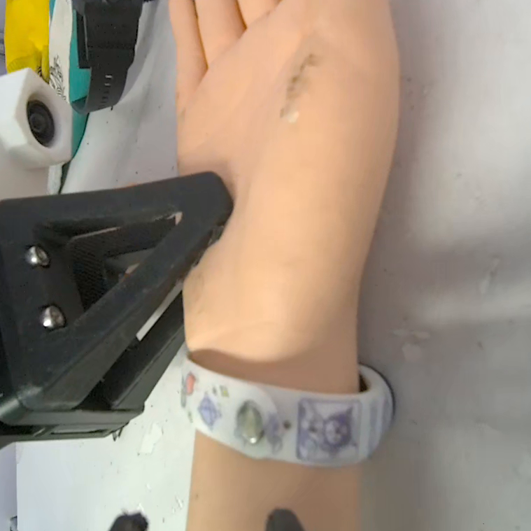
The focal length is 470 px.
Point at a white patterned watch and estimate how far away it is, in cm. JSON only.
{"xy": [293, 426], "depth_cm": 11.0}
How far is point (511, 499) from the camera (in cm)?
10.5
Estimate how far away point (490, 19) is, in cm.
10.7
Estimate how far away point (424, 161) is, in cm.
12.2
